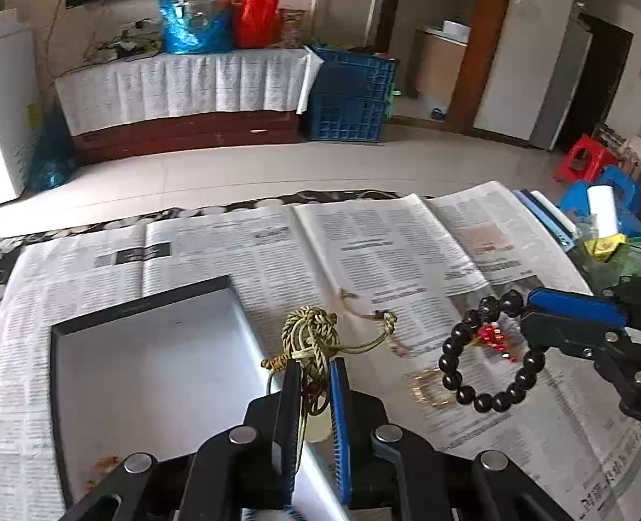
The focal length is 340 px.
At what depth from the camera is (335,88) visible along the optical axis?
1.55 meters

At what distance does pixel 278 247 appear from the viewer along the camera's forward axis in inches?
14.67

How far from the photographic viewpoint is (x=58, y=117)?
121.7 cm

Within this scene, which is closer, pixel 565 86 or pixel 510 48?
pixel 510 48

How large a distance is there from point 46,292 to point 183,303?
0.596 ft

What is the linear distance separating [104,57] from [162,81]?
0.43m

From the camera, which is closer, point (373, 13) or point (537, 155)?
point (373, 13)

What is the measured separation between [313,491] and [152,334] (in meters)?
0.19

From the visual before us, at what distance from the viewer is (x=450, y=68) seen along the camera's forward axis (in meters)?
2.42

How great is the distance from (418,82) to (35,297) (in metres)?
3.40

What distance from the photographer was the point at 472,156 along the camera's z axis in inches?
81.04

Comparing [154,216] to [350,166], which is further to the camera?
[350,166]

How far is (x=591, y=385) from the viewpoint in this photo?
0.914 feet

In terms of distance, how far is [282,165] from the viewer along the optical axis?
4.866 ft

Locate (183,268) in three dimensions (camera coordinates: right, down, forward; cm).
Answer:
(-14.3, 0.7, 33.2)

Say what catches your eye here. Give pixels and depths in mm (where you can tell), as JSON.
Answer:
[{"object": "gold knotted cord pendant", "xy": [309, 333]}, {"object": "red bead ornament", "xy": [491, 339], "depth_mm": 310}]

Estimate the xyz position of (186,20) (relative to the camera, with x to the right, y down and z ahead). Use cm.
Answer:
(-53.8, -101.4, 105.9)

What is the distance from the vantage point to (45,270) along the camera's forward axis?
299mm
